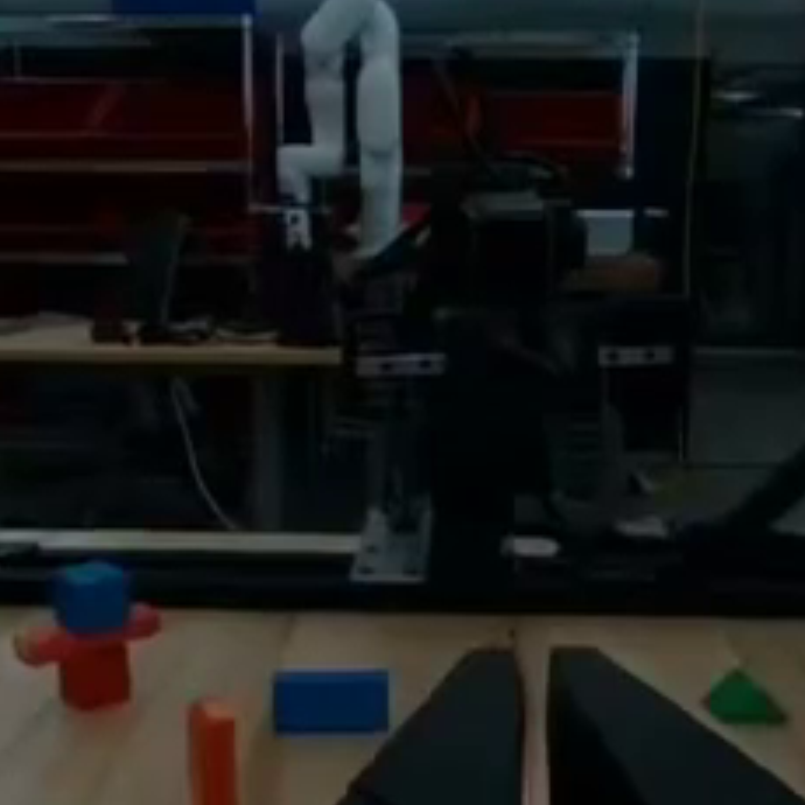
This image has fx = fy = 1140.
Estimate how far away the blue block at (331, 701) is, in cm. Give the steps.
Actual span ≈ 5.9 cm
Edge pixels: (274, 701), (386, 701)
Span in pixels = 386 - 274 = 112 px
Depth = focal length · actual span / span in pixels = 1140 · 5.9 / 112 = 60.1 cm
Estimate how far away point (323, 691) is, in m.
0.602
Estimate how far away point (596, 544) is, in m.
0.858
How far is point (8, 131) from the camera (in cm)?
368.9
